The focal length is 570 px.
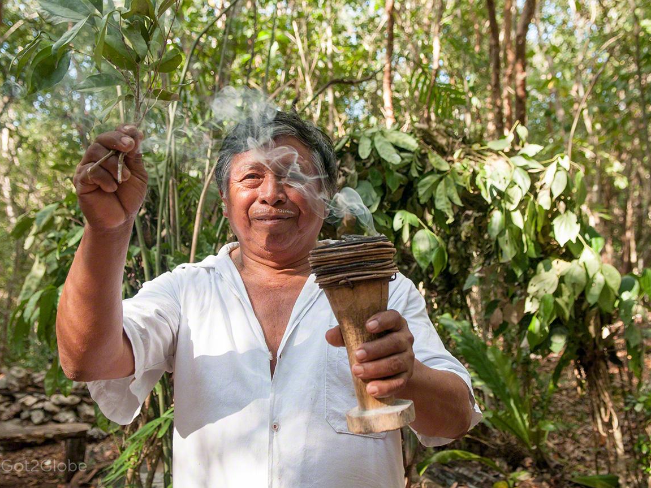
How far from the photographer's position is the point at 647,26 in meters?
7.38

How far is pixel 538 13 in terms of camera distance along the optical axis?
8819 mm

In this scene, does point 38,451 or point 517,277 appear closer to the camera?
point 517,277

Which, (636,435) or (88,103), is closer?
(88,103)

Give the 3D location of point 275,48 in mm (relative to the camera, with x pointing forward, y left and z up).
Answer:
(5588, 483, 1901)

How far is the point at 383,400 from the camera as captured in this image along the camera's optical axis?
3.31 feet

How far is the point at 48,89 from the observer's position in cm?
111

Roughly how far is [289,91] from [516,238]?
5.11m

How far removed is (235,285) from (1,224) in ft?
40.5

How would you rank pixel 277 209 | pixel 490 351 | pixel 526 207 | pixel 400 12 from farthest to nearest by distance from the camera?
pixel 400 12
pixel 490 351
pixel 526 207
pixel 277 209

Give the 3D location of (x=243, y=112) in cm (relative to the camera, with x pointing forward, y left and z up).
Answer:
(165, 24, 38)

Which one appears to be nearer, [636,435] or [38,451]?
[636,435]

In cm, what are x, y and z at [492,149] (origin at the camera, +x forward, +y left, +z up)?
(297, -87, 49)

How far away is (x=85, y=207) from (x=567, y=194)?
2.48m

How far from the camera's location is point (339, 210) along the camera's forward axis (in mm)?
1804

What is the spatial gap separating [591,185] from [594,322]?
6.56m

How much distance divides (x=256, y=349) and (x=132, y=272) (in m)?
1.57

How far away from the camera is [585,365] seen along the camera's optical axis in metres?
3.39

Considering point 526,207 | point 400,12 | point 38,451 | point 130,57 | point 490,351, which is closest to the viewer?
point 130,57

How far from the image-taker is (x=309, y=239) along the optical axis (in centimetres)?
159

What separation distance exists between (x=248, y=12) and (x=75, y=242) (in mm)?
4423

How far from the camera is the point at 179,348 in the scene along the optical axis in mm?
1509

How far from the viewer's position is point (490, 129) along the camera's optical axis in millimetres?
6839
